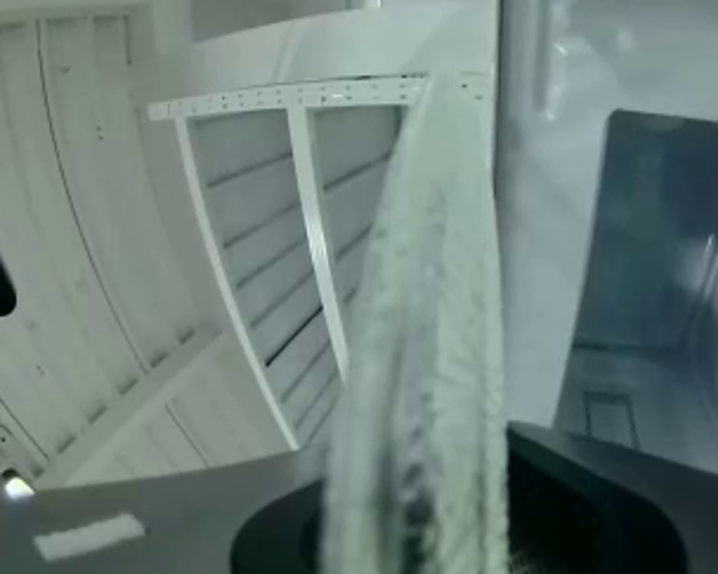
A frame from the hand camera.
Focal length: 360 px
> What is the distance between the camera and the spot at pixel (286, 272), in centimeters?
147.3
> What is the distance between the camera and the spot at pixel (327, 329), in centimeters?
179.1
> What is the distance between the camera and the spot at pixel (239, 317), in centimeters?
126.9
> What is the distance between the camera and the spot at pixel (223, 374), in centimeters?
258.0
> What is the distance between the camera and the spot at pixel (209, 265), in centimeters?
206.6
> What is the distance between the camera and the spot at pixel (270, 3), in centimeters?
380.8
